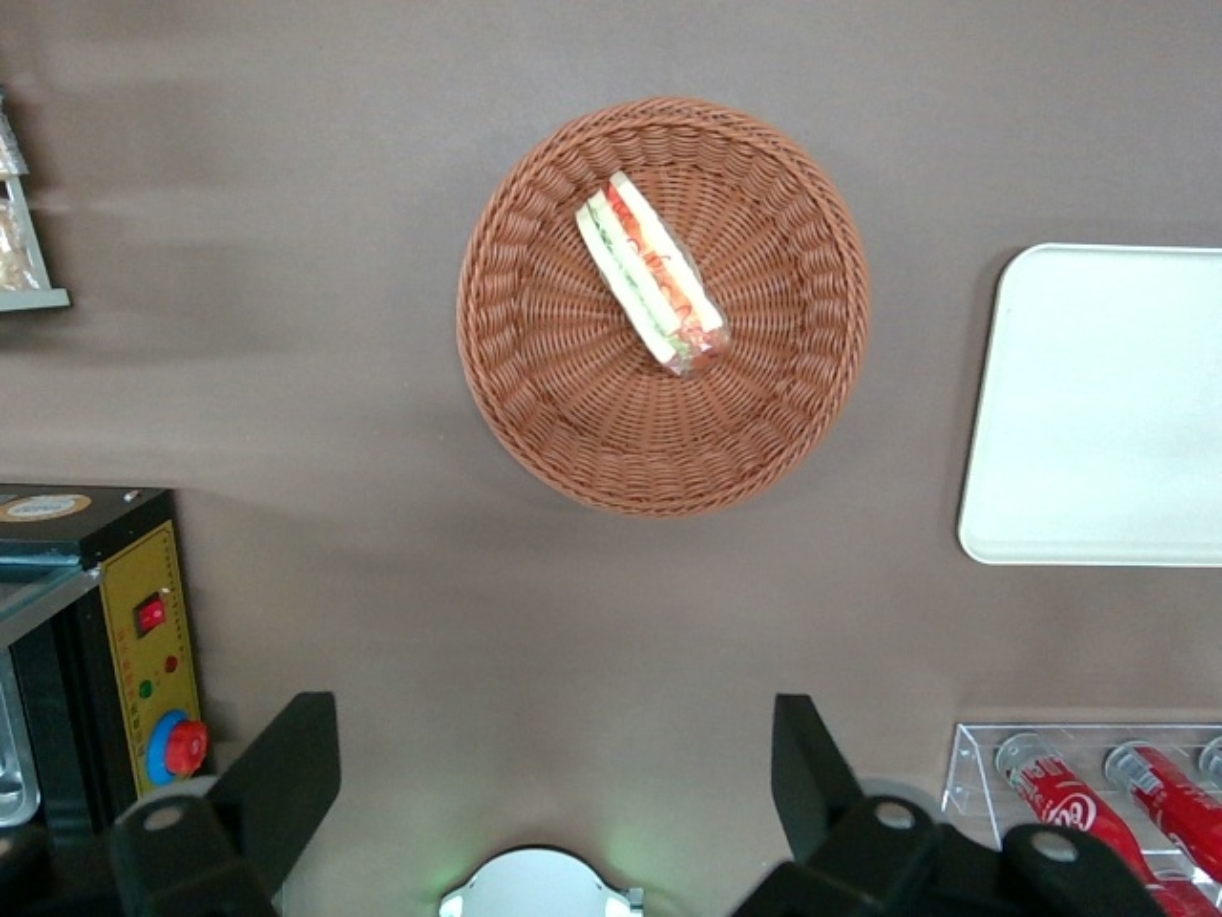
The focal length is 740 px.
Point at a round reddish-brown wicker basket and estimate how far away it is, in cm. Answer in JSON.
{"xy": [535, 404], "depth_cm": 57.8}
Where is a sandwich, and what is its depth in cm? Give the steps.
Pixel: (650, 277)
Endpoints: (616, 295), (683, 252)
Size in pixels = √((683 − 616)² + (295 − 252)²) = 80 px
True size ≈ 5.1 cm
Distance = focal length × true size / size in pixels = 740 × 5.1 / 80 = 47.2 cm
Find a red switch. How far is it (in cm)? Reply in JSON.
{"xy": [151, 614], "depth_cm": 58.5}
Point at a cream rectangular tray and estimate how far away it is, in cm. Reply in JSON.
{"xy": [1110, 404], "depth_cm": 60.9}
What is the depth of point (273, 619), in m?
0.651
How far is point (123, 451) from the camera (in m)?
0.603
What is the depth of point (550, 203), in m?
0.533
